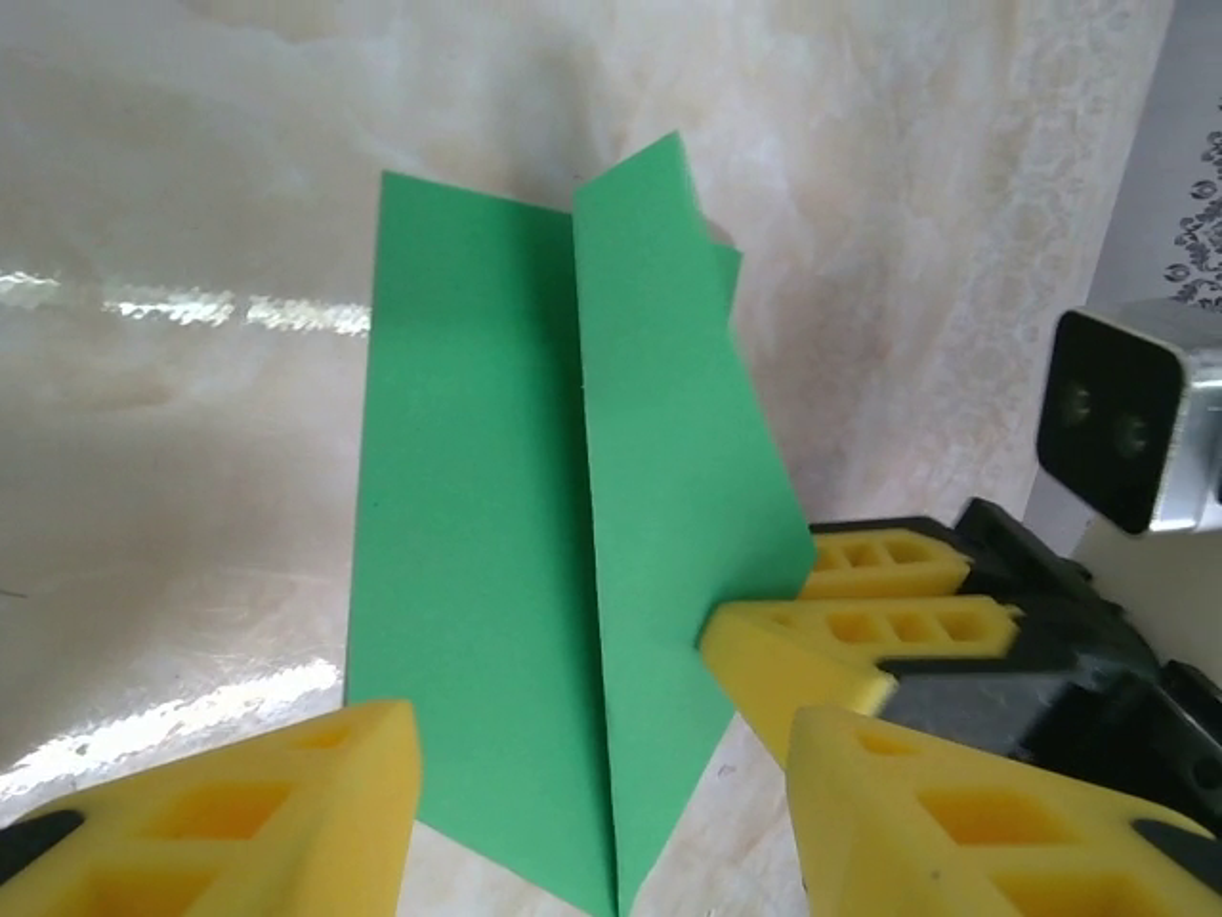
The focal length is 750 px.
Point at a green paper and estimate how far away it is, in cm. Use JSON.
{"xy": [697, 514], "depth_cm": 14.0}
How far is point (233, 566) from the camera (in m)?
0.102
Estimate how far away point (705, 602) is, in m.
0.148
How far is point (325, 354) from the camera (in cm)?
10.4
